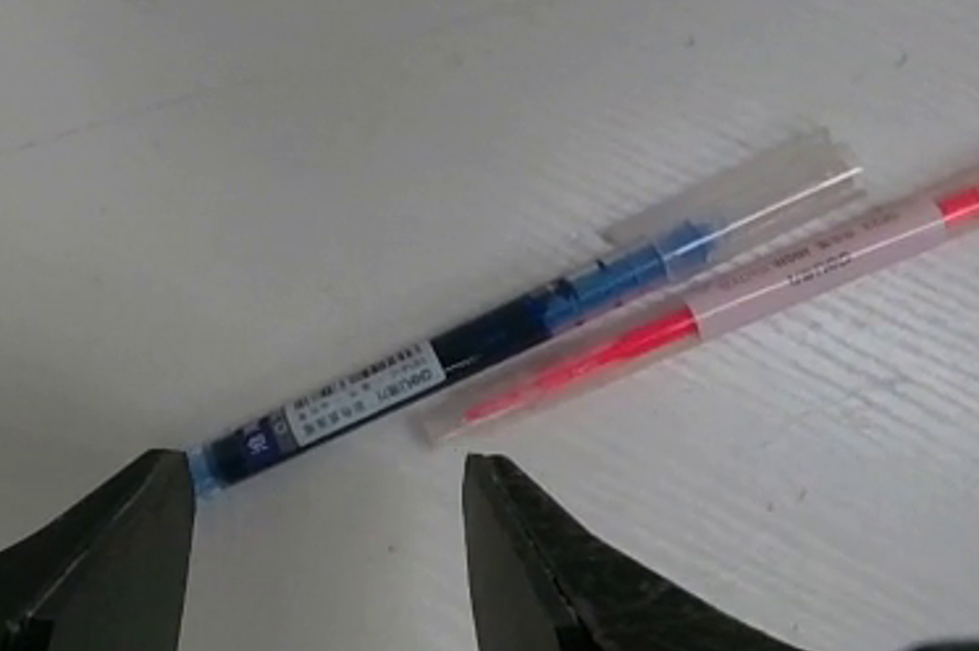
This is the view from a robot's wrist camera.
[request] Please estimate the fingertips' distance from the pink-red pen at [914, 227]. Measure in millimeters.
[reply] Approx. 119 millimeters
